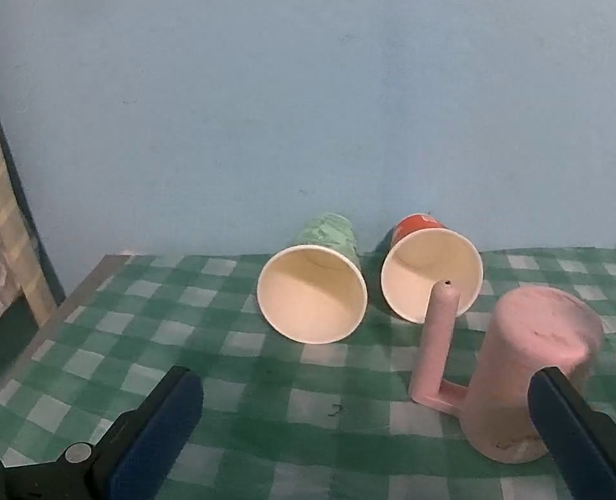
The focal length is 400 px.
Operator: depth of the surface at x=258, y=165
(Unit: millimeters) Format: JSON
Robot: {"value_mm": 419}
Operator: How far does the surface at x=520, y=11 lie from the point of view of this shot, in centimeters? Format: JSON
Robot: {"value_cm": 30.9}
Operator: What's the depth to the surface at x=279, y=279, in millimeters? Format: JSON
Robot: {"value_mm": 318}
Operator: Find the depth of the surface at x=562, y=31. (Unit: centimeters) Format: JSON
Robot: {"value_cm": 30.9}
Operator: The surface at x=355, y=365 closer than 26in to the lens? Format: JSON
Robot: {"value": true}
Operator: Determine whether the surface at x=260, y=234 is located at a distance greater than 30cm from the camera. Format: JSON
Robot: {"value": true}
